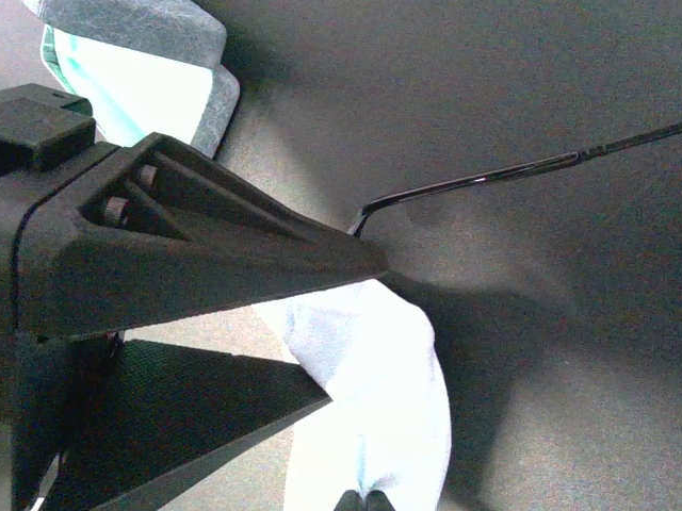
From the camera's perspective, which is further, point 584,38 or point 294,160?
point 294,160

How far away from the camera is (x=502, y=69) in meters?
0.14

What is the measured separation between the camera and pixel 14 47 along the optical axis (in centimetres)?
35.5

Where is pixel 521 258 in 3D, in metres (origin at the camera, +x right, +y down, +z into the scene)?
(0.056, 0.001, 0.140)

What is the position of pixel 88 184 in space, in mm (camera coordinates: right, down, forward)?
(-46, -13, 86)

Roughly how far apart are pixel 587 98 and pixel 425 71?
53 mm

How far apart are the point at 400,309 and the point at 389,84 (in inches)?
3.16

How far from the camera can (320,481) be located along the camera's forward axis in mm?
178

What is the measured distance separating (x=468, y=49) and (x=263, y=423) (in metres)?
0.13

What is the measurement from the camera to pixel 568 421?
13.4cm

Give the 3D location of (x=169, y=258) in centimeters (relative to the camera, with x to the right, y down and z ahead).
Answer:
(-2.9, 0.0, 7.9)

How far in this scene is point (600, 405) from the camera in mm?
129

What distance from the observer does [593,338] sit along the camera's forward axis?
0.423ft

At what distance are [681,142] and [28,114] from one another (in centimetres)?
15.3

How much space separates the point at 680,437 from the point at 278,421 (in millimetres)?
108

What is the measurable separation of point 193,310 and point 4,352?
0.095 feet

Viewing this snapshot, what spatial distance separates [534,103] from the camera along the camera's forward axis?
0.14 meters

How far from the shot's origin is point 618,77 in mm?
121

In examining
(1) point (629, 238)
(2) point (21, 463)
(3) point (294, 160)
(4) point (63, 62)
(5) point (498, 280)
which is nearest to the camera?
(2) point (21, 463)

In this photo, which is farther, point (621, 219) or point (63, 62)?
point (63, 62)

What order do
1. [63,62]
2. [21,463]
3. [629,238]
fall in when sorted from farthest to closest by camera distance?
1. [63,62]
2. [629,238]
3. [21,463]

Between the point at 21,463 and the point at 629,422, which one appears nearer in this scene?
the point at 21,463

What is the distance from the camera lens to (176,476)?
0.367ft
